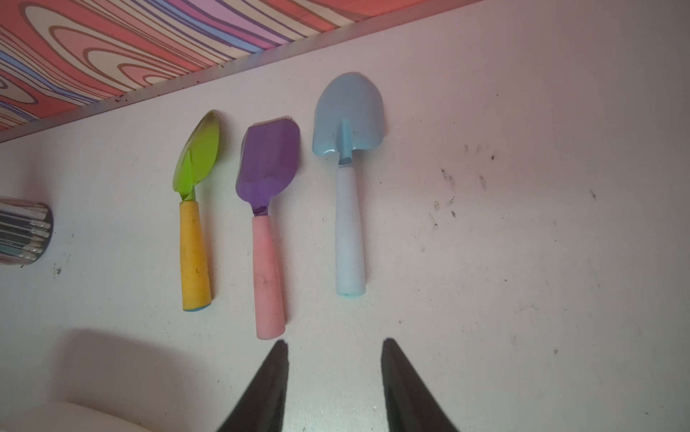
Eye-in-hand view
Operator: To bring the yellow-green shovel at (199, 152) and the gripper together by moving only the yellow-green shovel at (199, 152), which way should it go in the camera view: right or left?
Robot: right
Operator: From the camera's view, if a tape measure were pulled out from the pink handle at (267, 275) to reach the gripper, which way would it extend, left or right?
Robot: right
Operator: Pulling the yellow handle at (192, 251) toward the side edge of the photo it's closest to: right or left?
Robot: left
